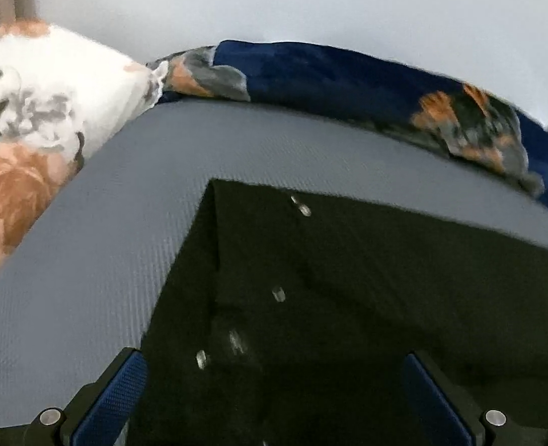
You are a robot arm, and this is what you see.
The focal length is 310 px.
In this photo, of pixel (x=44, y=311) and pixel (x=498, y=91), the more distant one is pixel (x=498, y=91).
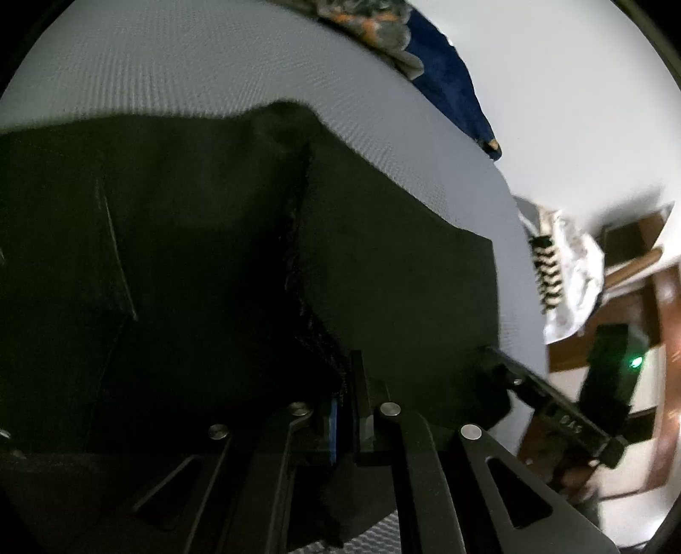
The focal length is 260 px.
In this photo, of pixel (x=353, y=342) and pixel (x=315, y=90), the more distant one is pixel (x=315, y=90).
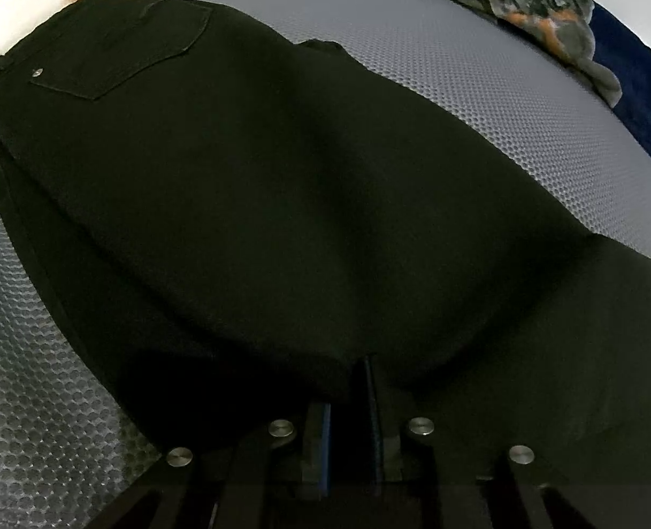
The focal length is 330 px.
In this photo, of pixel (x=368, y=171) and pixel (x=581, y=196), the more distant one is pixel (x=581, y=196).
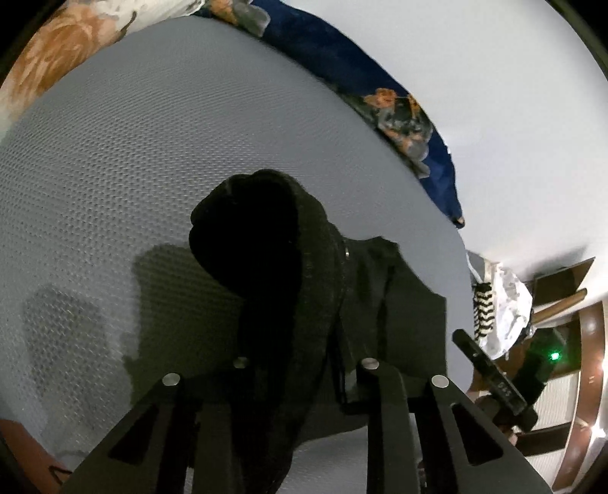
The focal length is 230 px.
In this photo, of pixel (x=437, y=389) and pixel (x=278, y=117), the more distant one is pixel (x=278, y=117).
